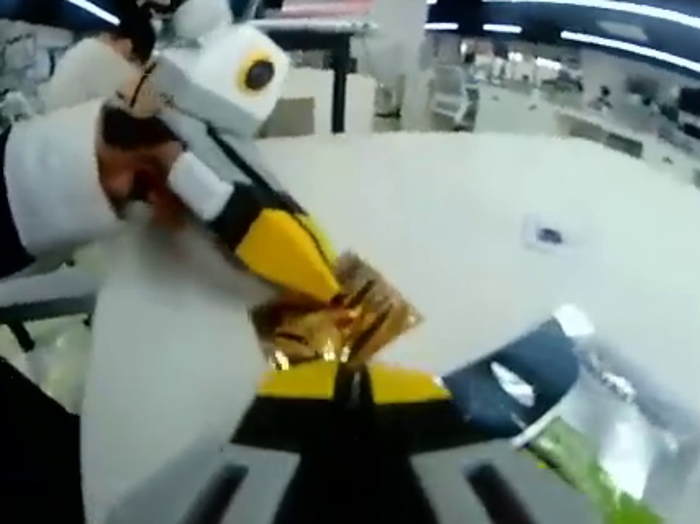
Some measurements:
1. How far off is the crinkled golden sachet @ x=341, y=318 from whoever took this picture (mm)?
155 millimetres, roughly.
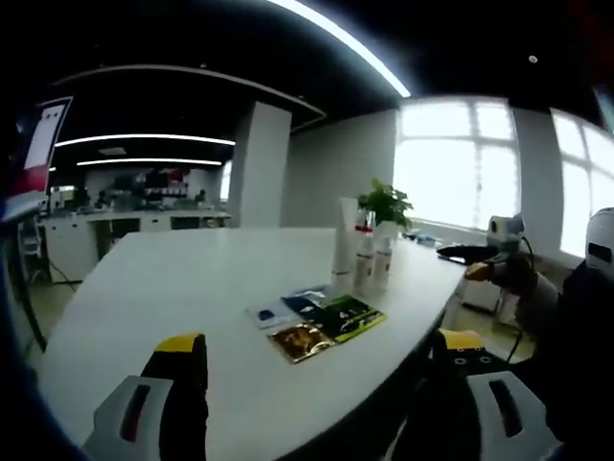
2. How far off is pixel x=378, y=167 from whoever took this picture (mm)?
2738 millimetres, roughly.
